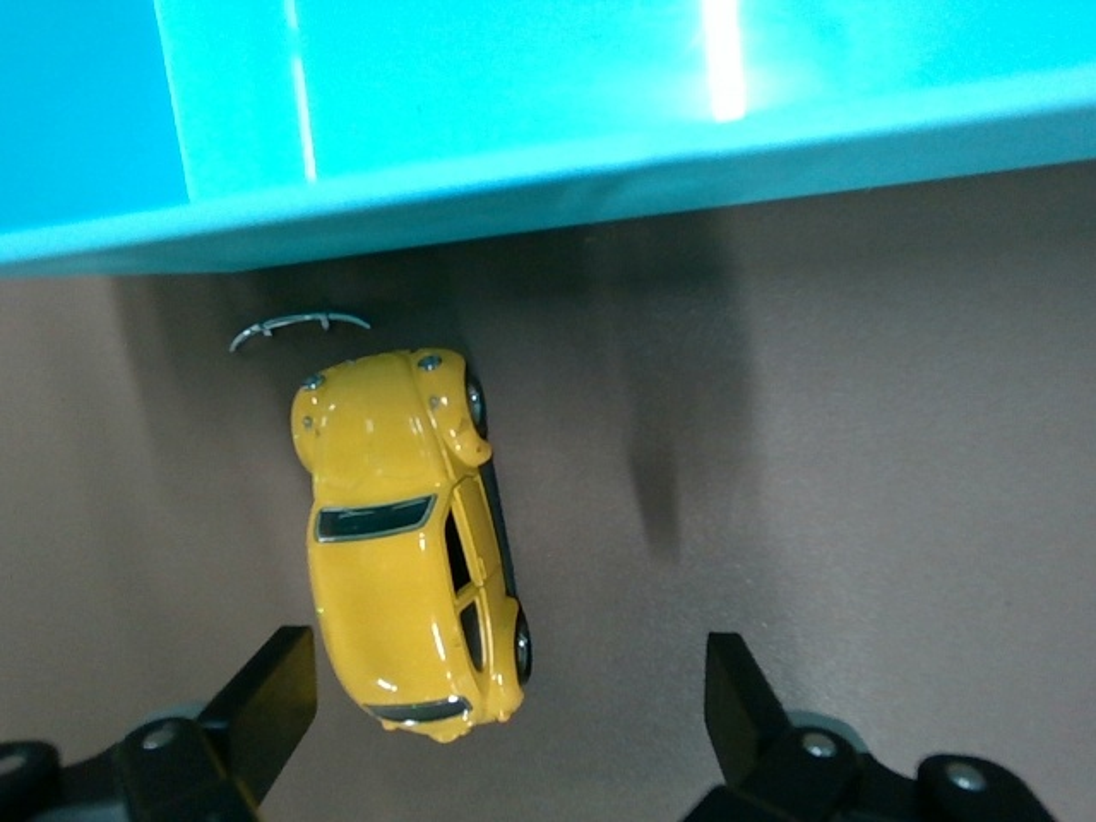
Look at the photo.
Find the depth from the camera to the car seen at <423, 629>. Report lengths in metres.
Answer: 0.156
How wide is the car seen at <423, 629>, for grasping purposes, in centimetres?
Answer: 5.0
